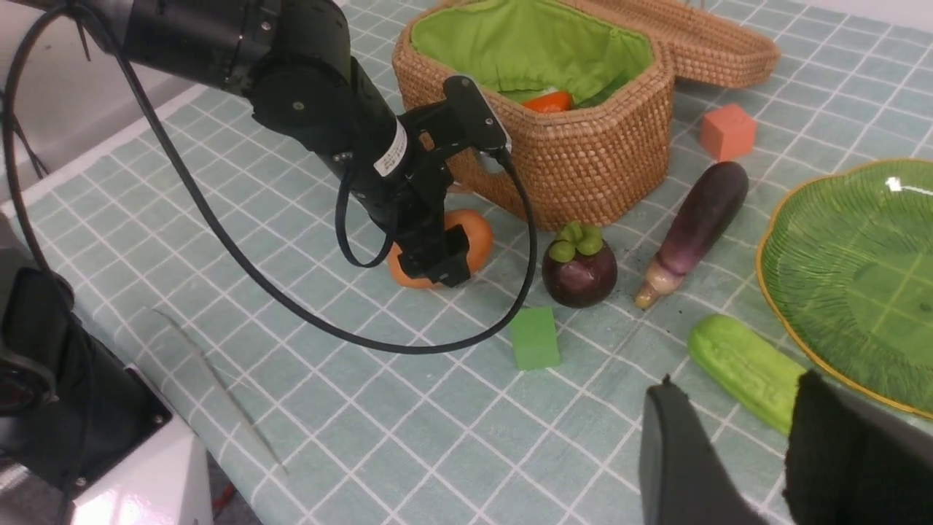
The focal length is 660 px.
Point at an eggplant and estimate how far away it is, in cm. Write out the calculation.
Location: (714, 201)
Endpoints: (671, 225), (710, 249)
Size in pixels = √((710 − 671)² + (249 − 225)²) = 46 px
Real size ≈ 3.7 cm
Depth = focal length × real size ÷ size in pixels = 660 × 3.7 ÷ 46 = 53.1 cm
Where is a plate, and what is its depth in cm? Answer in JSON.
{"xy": [843, 263], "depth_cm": 54.7}
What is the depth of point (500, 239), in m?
0.629
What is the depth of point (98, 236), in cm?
73.6
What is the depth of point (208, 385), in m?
0.570
